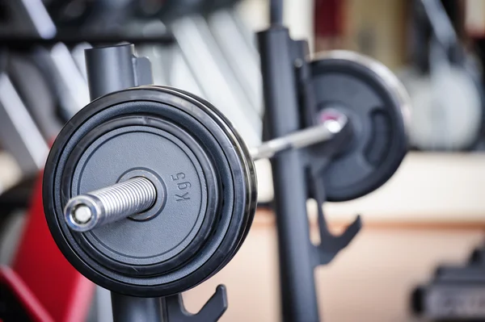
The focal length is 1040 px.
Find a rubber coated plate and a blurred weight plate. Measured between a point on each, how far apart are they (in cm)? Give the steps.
Rubber coated plate: pixel (180, 169), depth ≈ 126.1 cm
Blurred weight plate: pixel (366, 120), depth ≈ 201.2 cm
Gap in the image plane ≈ 32.7 cm
Depth gap = 201.2 - 126.1 = 75.1 cm
Distance = √(gap in the image plane² + depth gap²) = √(32.7² + 75.1²) = 81.9 cm
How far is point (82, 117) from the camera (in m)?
1.254
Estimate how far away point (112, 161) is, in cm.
127.0
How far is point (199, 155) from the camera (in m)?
1.250
